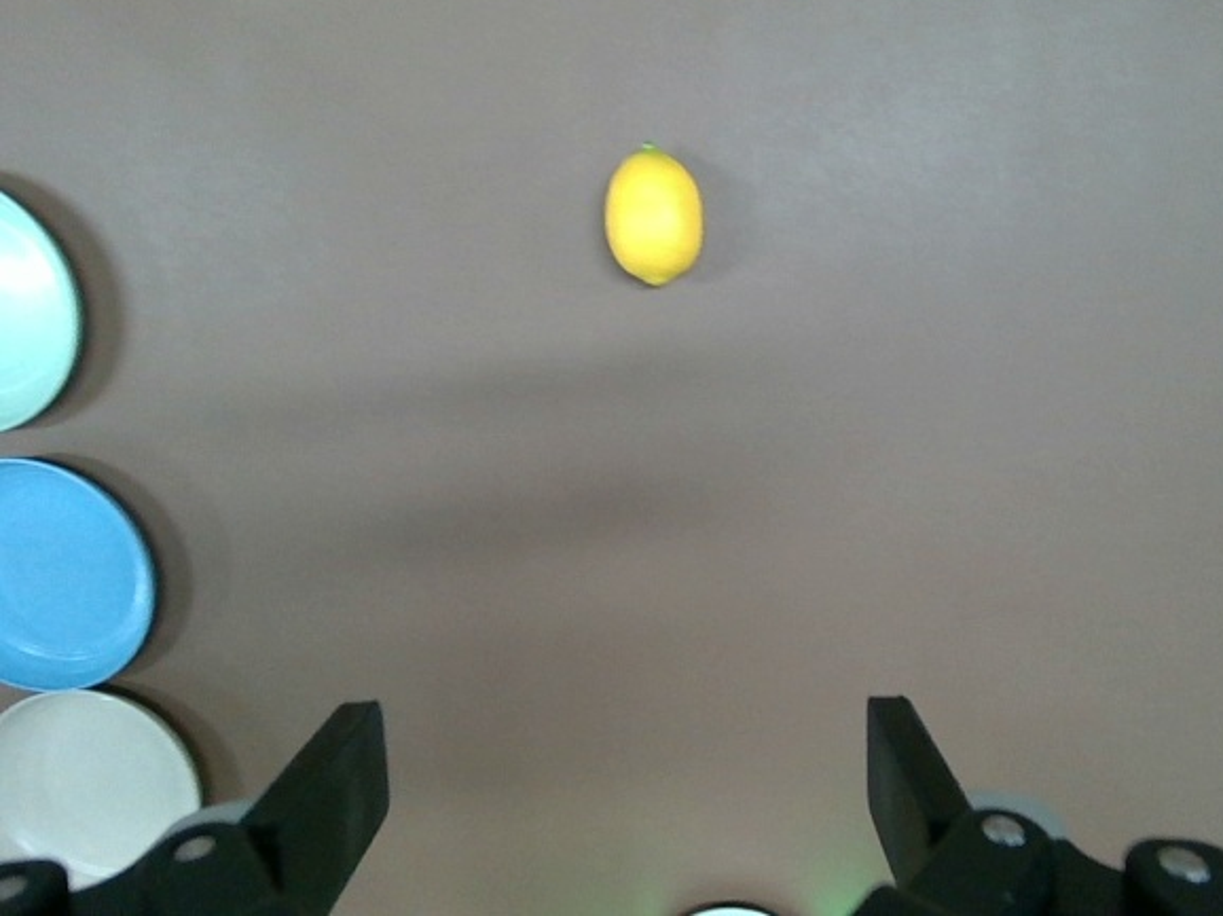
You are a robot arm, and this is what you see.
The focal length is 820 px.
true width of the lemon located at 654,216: 7 cm
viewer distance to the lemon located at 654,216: 53 cm
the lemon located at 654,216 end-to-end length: 9 cm
